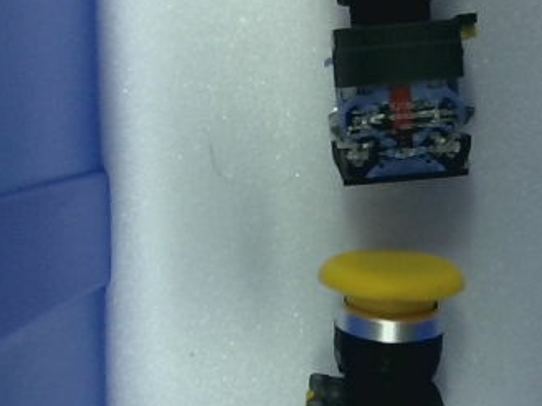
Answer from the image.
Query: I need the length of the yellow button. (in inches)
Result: Around 1.5in
